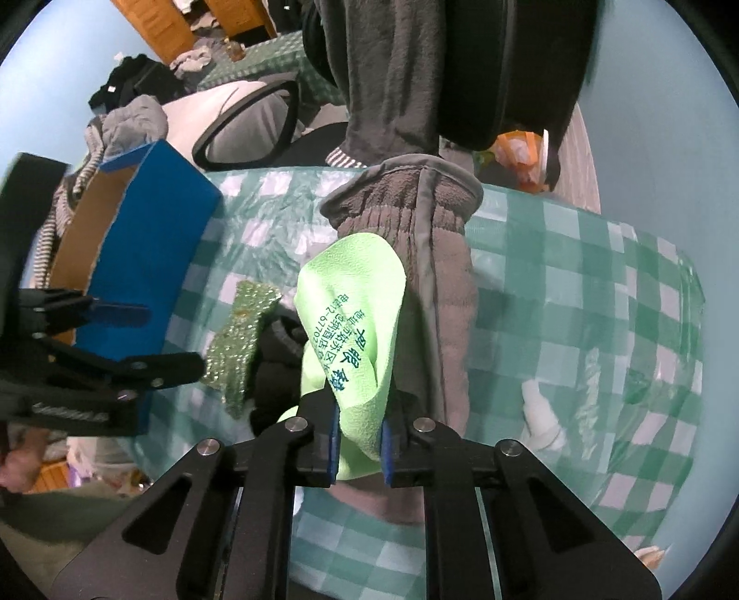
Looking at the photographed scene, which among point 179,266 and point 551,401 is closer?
point 551,401

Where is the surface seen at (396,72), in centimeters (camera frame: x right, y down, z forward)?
(6.4, -37.6, 36.0)

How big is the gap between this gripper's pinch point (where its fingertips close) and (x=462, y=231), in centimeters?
8.9

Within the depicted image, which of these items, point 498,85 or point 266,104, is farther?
point 266,104

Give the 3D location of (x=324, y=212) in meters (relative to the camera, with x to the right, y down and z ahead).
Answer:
(-0.019, -0.049, 0.155)

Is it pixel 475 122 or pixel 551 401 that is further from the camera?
pixel 475 122

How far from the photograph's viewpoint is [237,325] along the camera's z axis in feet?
0.677

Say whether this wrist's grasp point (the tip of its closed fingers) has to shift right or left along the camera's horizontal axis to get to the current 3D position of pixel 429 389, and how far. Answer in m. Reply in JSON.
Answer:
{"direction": "right", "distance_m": 0.032}

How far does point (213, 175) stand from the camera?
12.39 inches

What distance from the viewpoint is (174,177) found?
0.226 metres

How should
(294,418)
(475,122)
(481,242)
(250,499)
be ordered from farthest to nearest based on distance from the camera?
(475,122) > (481,242) > (294,418) > (250,499)

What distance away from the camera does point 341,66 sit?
42.3 centimetres

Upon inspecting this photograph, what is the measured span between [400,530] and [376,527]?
0.73 inches

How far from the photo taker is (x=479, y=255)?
0.204 meters

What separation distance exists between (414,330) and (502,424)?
11.2 cm

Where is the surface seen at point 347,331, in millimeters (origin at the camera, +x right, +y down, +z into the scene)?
(-3, 11, 99)

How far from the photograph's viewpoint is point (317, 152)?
582mm

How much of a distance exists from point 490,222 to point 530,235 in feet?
0.118

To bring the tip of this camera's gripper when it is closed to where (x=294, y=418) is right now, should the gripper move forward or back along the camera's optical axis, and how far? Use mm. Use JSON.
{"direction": "back", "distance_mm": 47}

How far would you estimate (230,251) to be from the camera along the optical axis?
266 millimetres

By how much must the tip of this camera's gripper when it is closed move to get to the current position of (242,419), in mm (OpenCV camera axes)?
(-100, 67, 85)

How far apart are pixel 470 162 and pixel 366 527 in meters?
0.914

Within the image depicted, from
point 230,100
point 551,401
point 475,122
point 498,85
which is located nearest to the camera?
point 551,401

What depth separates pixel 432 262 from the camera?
12.7 centimetres

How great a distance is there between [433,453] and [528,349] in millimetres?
149

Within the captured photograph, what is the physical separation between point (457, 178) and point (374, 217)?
4.6 centimetres

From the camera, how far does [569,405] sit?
0.153m
